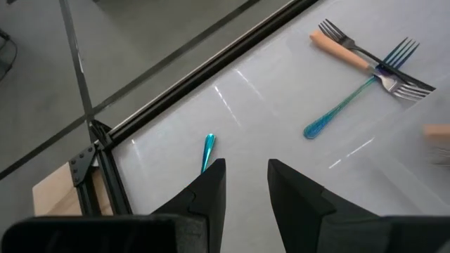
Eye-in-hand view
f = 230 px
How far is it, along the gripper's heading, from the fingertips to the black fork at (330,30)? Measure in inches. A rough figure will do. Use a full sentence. Only counting the approach direction, the black fork at (330,30) is forward of the fingertip plane by 13 inches.
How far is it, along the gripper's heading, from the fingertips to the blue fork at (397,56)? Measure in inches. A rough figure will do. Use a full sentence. Only counting the approach direction, the blue fork at (397,56) is forward of the fingertip plane by 10 inches.
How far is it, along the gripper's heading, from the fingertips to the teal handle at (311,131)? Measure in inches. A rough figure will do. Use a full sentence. Only counting the approach direction, the teal handle at (311,131) is forward of the fingertip plane by 9 inches.
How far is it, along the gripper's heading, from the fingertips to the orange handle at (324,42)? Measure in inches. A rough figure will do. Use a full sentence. Only counting the approach direction, the orange handle at (324,42) is forward of the fingertip plane by 12 inches.
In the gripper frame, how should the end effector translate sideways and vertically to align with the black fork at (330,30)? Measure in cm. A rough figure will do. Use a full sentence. The sideways and vertical offset from the gripper's axis to the black fork at (330,30) is 17 centimetres to the right and 8 centimetres up.
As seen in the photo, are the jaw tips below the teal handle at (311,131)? Yes.
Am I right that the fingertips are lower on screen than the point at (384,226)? No.
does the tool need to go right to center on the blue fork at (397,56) Yes
